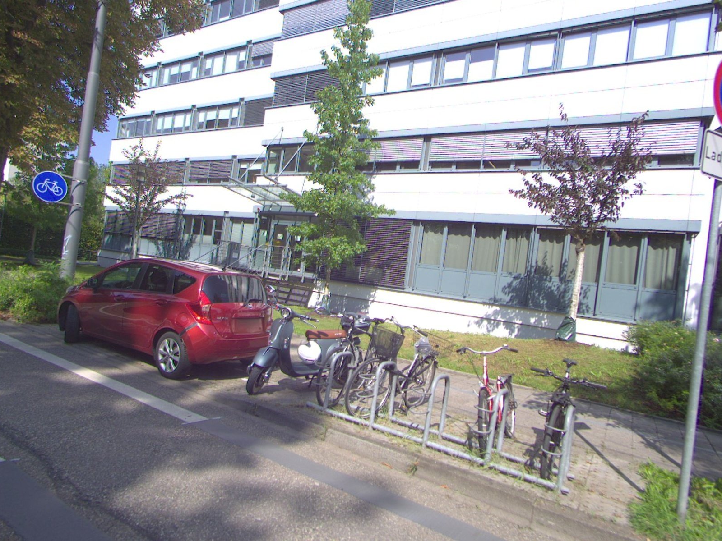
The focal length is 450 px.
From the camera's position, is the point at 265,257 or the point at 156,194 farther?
the point at 156,194

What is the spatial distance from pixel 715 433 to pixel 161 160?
94.9 ft

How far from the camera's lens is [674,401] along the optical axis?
23.9 feet

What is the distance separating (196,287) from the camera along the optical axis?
5.91 meters

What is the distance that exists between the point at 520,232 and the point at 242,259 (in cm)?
1456

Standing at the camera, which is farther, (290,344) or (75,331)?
(75,331)

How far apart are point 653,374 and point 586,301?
20.1 feet

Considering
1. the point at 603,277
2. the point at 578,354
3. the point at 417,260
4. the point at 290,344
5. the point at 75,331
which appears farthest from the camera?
the point at 417,260

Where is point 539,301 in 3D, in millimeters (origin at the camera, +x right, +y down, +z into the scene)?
(5707, 970, 14255)

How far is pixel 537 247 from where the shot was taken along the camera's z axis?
1440cm

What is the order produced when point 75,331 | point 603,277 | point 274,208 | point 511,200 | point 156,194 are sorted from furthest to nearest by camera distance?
point 156,194, point 274,208, point 511,200, point 603,277, point 75,331

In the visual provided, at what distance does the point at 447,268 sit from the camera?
1586 cm

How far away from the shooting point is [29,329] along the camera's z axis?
7839 millimetres

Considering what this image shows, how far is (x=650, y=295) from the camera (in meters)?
12.7

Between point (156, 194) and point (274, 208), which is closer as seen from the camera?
point (274, 208)

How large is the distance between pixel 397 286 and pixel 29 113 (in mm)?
11936

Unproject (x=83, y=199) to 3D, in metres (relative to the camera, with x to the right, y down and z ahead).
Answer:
(-5.89, -1.46, 9.43)

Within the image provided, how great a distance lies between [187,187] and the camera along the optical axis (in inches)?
1036

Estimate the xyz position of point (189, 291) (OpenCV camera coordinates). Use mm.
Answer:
(-2290, 273, 5918)

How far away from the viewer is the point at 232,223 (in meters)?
24.3

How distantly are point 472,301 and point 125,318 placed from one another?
11.4 metres

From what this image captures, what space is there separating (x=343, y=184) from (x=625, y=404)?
381 inches

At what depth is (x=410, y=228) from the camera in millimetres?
19907
